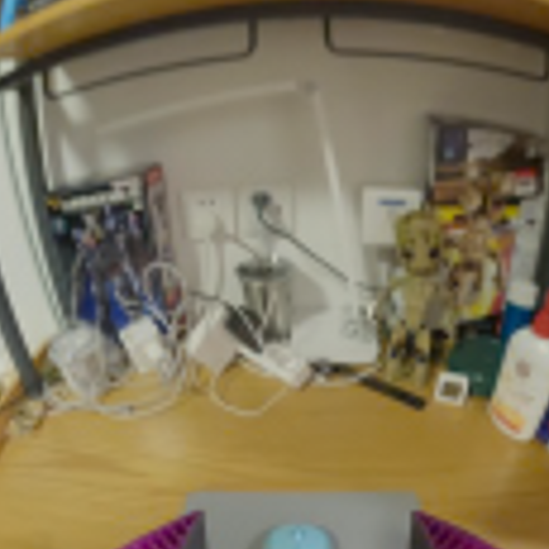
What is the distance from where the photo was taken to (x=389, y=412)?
0.52 m

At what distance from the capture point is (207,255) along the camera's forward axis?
70.9 centimetres

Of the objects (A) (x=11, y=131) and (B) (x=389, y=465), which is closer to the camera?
(B) (x=389, y=465)

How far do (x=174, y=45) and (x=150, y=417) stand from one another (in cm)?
55.8

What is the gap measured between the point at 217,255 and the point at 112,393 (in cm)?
28.6

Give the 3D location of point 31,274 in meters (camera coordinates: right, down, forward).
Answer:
(-0.492, -0.023, 0.745)

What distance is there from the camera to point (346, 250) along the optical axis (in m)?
0.59

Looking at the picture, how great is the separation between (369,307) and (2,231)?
715 millimetres

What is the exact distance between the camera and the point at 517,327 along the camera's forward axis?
1.881 feet

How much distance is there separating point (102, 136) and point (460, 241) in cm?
59.9

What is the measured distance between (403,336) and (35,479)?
0.55 m

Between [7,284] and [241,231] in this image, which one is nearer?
[241,231]

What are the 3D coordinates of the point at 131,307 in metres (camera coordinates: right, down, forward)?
(-0.243, 0.049, 0.680)

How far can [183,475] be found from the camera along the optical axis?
449mm

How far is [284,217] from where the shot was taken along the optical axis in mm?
676

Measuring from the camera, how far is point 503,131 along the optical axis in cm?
51.1

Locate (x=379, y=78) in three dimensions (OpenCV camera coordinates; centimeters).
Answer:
(14.9, -30.4, 56.9)

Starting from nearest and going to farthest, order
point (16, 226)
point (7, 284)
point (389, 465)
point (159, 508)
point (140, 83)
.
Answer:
point (159, 508) → point (389, 465) → point (140, 83) → point (16, 226) → point (7, 284)

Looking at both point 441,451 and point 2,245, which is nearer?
point 441,451

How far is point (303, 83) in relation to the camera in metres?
0.52

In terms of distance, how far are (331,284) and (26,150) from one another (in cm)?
59.3

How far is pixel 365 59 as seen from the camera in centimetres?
55.9

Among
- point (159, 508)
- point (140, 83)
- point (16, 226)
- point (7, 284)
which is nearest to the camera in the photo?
point (159, 508)
